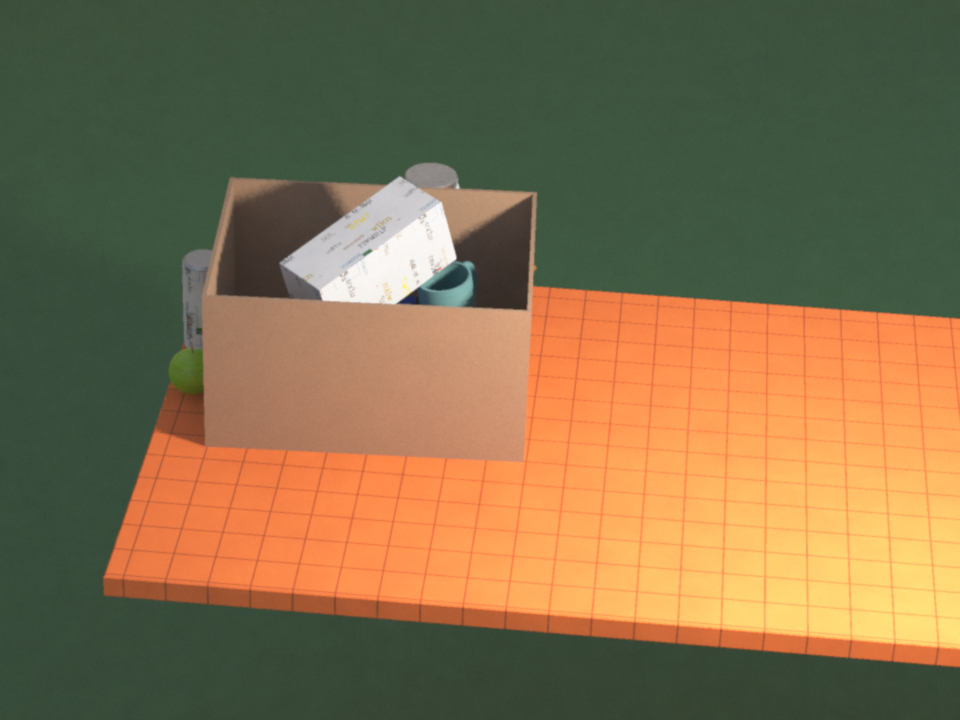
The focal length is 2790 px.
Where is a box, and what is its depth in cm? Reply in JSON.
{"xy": [374, 250], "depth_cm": 341.6}
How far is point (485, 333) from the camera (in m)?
3.394
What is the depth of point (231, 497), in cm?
340.9
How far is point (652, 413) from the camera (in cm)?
359.7
